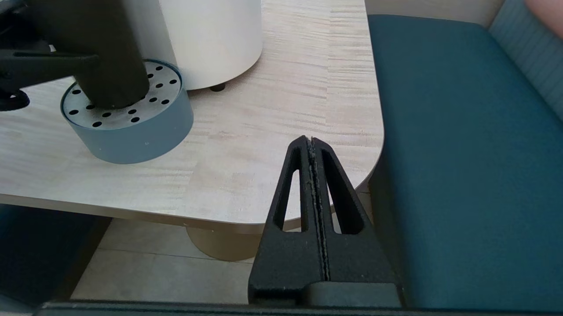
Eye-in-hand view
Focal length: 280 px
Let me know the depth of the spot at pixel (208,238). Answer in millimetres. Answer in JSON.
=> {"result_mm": 1023}
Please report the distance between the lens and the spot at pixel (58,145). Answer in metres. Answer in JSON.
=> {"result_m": 0.313}
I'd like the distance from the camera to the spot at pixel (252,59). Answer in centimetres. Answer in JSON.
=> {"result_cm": 38.2}
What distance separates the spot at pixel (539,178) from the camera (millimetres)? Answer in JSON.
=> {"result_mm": 663}
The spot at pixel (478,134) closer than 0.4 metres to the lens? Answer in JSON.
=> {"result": false}
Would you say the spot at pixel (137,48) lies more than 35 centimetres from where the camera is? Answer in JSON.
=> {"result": false}
